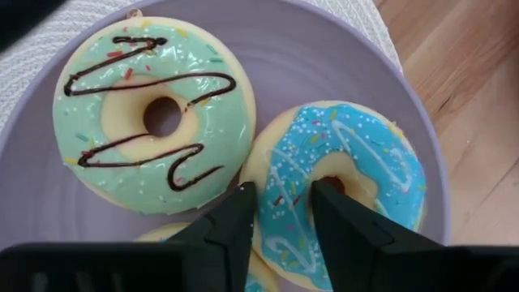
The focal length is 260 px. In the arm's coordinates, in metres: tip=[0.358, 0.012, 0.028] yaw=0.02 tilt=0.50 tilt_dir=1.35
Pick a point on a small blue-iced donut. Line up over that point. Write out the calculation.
Small blue-iced donut: at (330, 139)
Spot straight below the gripper: (285, 194)
Offset right in the picture: about 0.015 m
Offset up in the picture: about 0.022 m
Picture right, in the arm's axes = (cos(yaw), sin(yaw)) = (cos(0.02), sin(0.02)) = (1.000, 0.020)
Picture up, in the arm's axes = (-sin(yaw), cos(yaw)) = (-0.020, 1.000)
Move = offset right * picture right + offset up * picture up = 0.015 * (1.000, 0.020) + 0.022 * (-0.020, 1.000) = (0.015, 0.022) m
Goal = tip + move = (0.358, 0.012) + (0.015, 0.022) = (0.373, 0.034) m
Distance to move = sqrt(0.015^2 + 0.022^2) = 0.027 m
Lined up before the move (within 0.02 m)? 0.027 >= 0.02, so no
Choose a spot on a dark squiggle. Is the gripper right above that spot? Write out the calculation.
Dark squiggle: at (152, 41)
Spot straight below the gripper: (285, 194)
Offset right in the picture: about -0.054 m
Offset up in the picture: about 0.059 m
Picture right, in the arm's axes = (cos(yaw), sin(yaw)) = (cos(0.02), sin(0.02)) = (1.000, 0.020)
Picture up, in the arm's axes = (-sin(yaw), cos(yaw)) = (-0.020, 1.000)
Move = offset right * picture right + offset up * picture up = -0.054 * (1.000, 0.020) + 0.059 * (-0.020, 1.000) = (-0.055, 0.058) m
Goal = tip + move = (0.358, 0.012) + (-0.055, 0.058) = (0.303, 0.070) m
Distance to move = sqrt((-0.055)^2 + 0.058^2) = 0.080 m
Lined up (within 0.02 m)? 0.080 >= 0.02, so no
